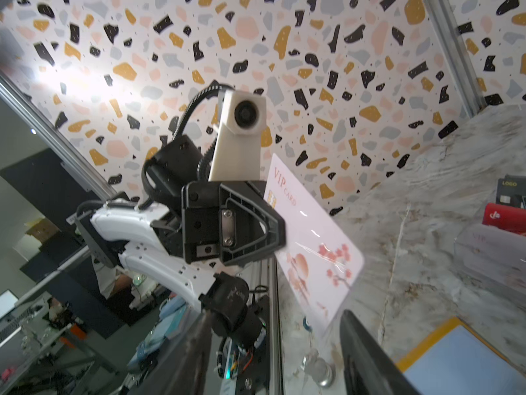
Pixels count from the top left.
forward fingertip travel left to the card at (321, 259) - 1.7 cm
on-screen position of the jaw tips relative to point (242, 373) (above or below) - above
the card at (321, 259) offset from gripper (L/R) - right: 2.2 cm
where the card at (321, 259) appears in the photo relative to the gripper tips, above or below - above
